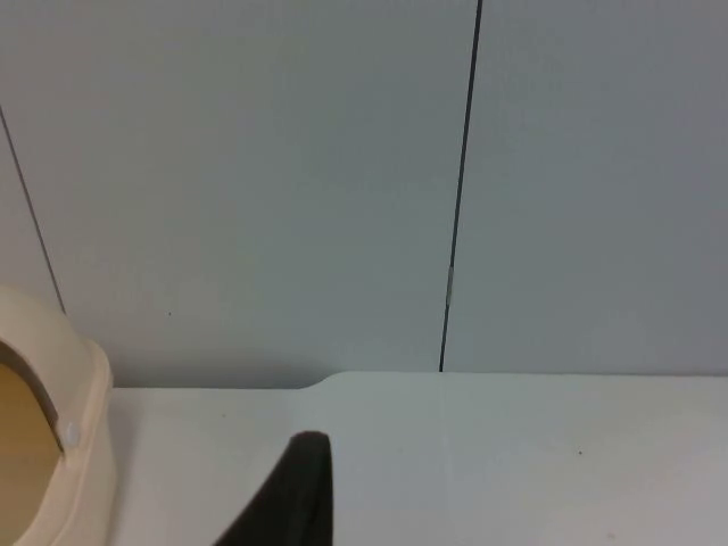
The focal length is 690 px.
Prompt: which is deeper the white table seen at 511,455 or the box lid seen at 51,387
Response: The white table, by depth.

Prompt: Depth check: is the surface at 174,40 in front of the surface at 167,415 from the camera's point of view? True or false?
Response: true

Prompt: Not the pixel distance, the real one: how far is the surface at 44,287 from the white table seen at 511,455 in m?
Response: It's about 0.473 m.

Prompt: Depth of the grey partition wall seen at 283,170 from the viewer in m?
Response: The depth is 0.587 m.

